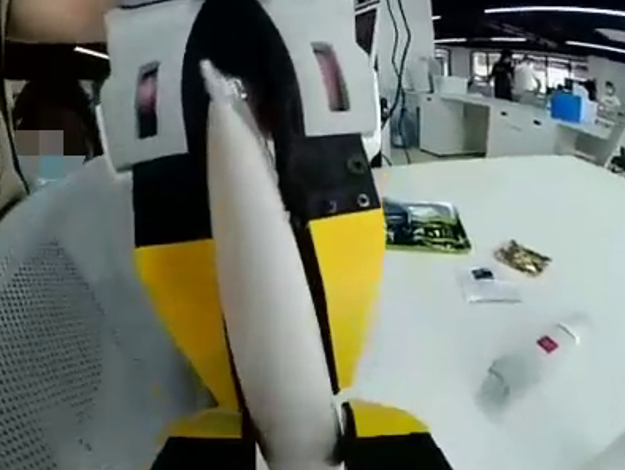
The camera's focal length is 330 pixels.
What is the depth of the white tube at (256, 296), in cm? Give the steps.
Real size ≈ 2.1 cm
Endpoints: (222, 304), (309, 284)
Apparent size = √((309 − 222)² + (304 − 284)²) = 89 px
Distance from the camera = focal length × real size ÷ apparent size = 330 × 2.1 ÷ 89 = 7.8 cm
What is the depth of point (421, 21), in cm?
369.8
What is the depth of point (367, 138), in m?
0.092
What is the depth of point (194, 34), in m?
0.082
